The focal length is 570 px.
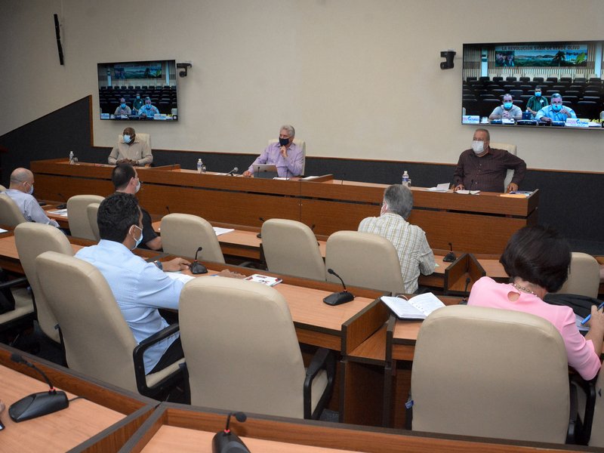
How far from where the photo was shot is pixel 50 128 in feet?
36.6

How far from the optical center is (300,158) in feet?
22.8

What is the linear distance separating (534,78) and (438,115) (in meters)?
1.25

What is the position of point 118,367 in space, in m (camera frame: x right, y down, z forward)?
(-0.81, 0.62, 2.51)

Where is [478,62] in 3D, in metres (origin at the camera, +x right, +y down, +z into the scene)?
(2.21, -2.06, 7.14)

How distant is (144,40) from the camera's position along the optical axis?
976cm

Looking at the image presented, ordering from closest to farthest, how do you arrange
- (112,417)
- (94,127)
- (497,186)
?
(112,417) < (497,186) < (94,127)

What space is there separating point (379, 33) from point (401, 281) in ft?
17.7

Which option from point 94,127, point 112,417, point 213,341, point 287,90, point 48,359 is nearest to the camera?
point 112,417

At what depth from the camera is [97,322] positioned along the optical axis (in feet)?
7.88

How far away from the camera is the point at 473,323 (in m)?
1.82

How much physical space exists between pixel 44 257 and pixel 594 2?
21.6 feet

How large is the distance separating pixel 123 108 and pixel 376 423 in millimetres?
8669

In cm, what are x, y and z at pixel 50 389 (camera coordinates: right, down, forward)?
(-79, 51, 179)

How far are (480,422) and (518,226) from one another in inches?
135

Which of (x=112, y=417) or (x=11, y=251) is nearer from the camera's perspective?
(x=112, y=417)

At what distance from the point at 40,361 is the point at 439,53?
22.0 feet

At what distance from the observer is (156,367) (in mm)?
2693

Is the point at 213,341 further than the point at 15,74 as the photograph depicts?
No

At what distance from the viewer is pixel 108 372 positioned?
255cm

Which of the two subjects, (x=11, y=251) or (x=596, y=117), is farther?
(x=596, y=117)

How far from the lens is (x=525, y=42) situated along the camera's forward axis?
22.4 feet

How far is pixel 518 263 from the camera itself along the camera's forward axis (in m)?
2.22
